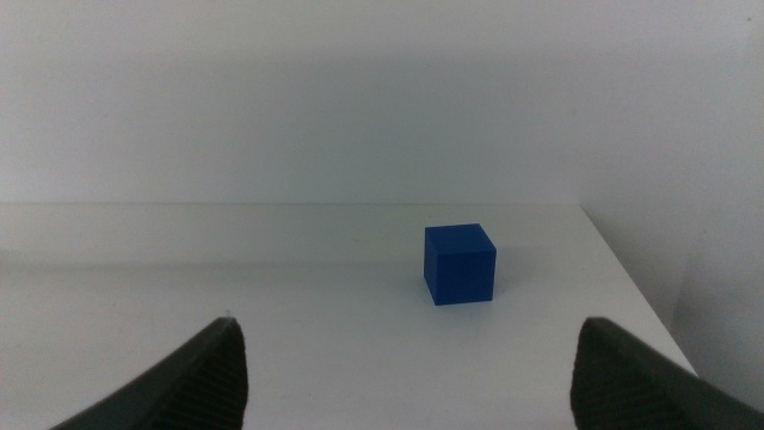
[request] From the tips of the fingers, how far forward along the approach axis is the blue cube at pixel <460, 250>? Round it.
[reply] 30 centimeters
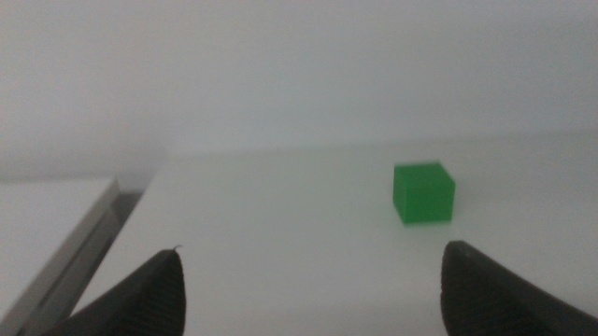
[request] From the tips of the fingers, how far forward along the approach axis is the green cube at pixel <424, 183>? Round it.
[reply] 30 centimeters
